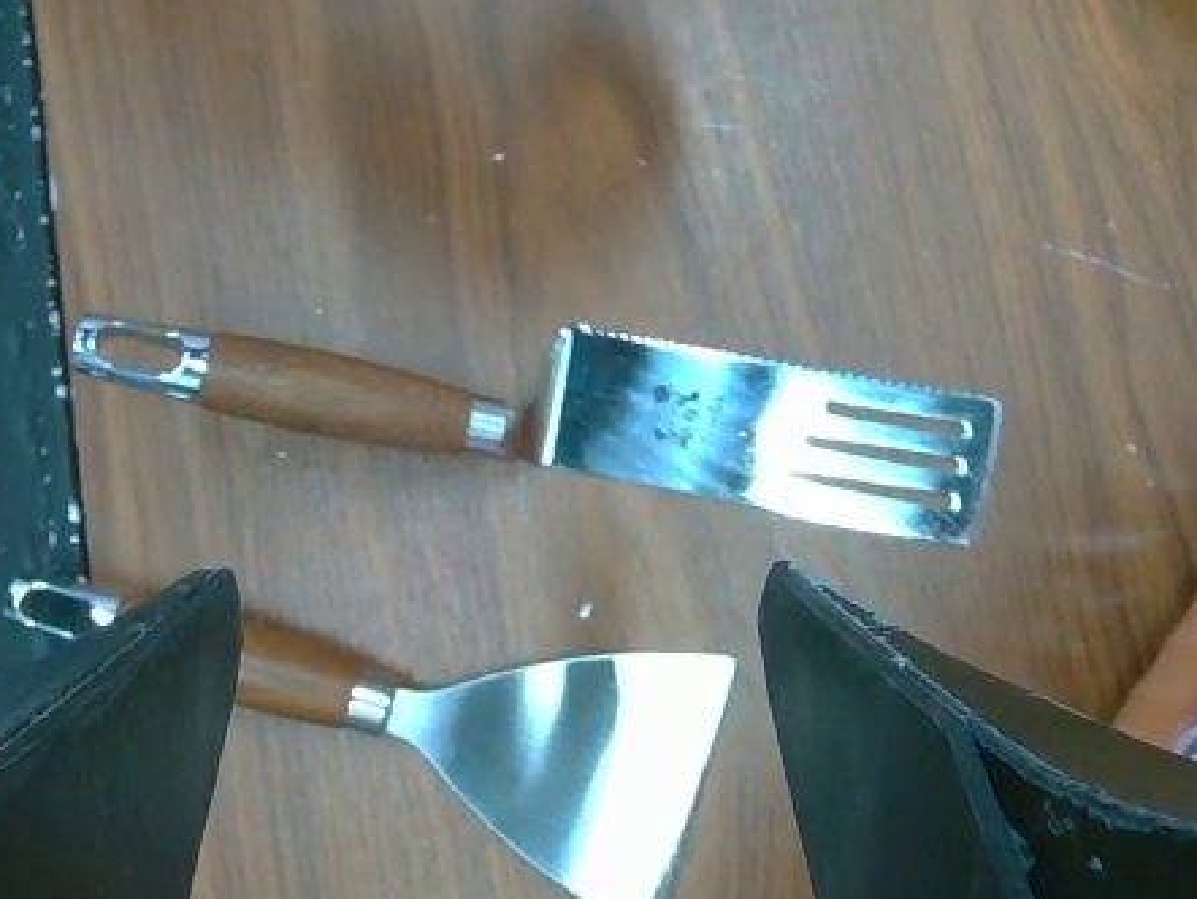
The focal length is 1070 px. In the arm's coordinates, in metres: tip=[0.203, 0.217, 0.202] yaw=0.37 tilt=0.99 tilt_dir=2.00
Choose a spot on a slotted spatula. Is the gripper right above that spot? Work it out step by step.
Slotted spatula: at (838, 448)
Spot straight below the gripper: (552, 585)
Gap right in the picture ≈ 0.089 m
Gap up in the picture ≈ 0.043 m
Picture right, in the arm's axes = (cos(yaw), sin(yaw)) = (cos(0.37), sin(0.37)) = (0.932, 0.362)
Picture up, in the arm's axes = (-sin(yaw), cos(yaw)) = (-0.362, 0.932)
Move = gap right · picture right + gap up · picture up = 0.089 · (0.932, 0.362) + 0.043 · (-0.362, 0.932) = (0.067, 0.072) m
New position = tip + move = (0.203, 0.217) + (0.067, 0.072) = (0.270, 0.289) m
Length of the move = √(0.067² + 0.072²) = 0.098 m
Lined up (within 0.02 m)? 0.098 ≥ 0.02, so no
